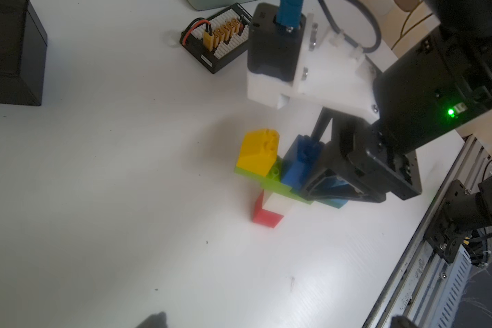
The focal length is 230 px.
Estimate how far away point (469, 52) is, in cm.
12.6
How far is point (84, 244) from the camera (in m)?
0.236
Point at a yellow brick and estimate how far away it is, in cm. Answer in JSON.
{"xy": [257, 156], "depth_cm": 23.6}
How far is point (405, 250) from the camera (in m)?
0.413
